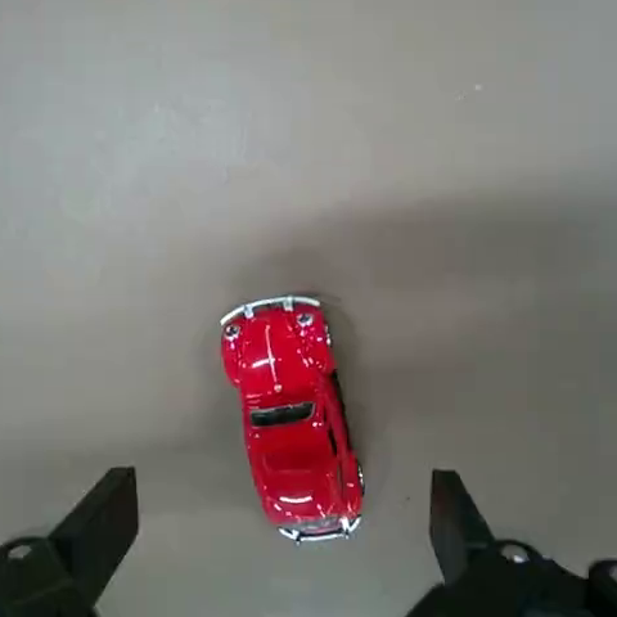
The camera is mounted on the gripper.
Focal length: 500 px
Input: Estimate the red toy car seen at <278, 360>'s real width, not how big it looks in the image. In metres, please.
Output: Approx. 0.041m
